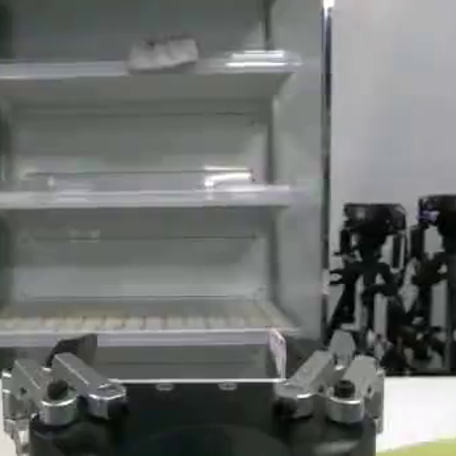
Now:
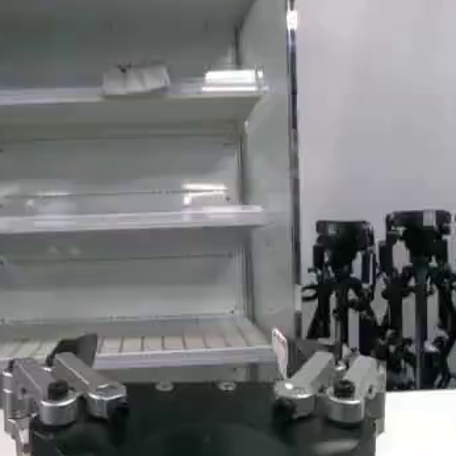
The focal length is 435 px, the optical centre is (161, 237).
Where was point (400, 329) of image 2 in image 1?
[428, 316]
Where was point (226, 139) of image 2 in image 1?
[254, 117]
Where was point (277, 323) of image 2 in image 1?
[302, 307]
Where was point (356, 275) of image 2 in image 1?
[385, 260]
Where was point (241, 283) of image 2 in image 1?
[264, 265]
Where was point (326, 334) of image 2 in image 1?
[351, 319]
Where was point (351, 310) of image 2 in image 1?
[379, 295]
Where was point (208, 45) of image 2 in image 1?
[236, 18]
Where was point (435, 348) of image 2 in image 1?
out of view
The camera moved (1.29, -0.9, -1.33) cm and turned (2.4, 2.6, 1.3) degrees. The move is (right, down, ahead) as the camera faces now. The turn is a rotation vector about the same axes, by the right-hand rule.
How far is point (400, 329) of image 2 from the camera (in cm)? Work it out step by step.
Match in image 1: (428, 316)
Lens distortion: small
Corrected for the turn = (428, 316) rotated by (-2.4, -2.6, -1.3) degrees = (405, 327)
Shift in x = 405 - 400 = 5 px, too small to triangulate
Depth by eye ≈ 130.4 cm
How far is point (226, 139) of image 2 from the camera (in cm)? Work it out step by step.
Match in image 1: (254, 117)
Lens distortion: small
Corrected for the turn = (254, 117) rotated by (-2.4, -2.6, -1.3) degrees = (230, 136)
Shift in x = 230 - 226 = 4 px, too small to triangulate
Depth by eye ≈ 155.5 cm
